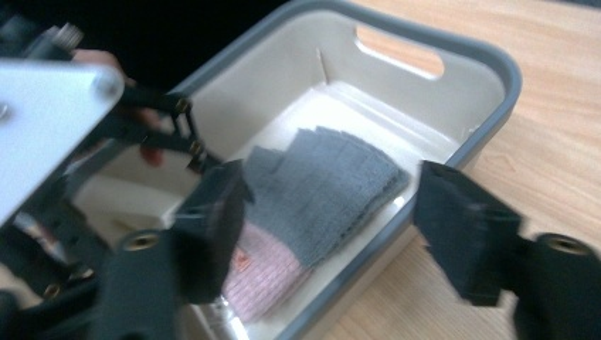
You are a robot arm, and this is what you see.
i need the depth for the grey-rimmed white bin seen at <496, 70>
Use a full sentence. The camera sees the grey-rimmed white bin seen at <496, 70> at a depth of 17.3 cm.
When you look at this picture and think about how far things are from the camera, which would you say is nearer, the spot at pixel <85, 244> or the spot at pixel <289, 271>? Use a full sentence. For the spot at pixel <85, 244> versus the spot at pixel <289, 271>, closer to the camera is the spot at pixel <85, 244>.
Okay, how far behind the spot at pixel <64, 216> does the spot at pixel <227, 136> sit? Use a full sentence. Behind the spot at pixel <64, 216>, at a greater camera distance, sits the spot at pixel <227, 136>, by 15.6 cm.
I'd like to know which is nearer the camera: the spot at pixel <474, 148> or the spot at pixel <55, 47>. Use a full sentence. Measured from the camera, the closer of the spot at pixel <474, 148> and the spot at pixel <55, 47> is the spot at pixel <55, 47>.
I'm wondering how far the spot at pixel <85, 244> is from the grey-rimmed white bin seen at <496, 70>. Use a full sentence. The distance of the grey-rimmed white bin seen at <496, 70> from the spot at pixel <85, 244> is about 22.5 cm.
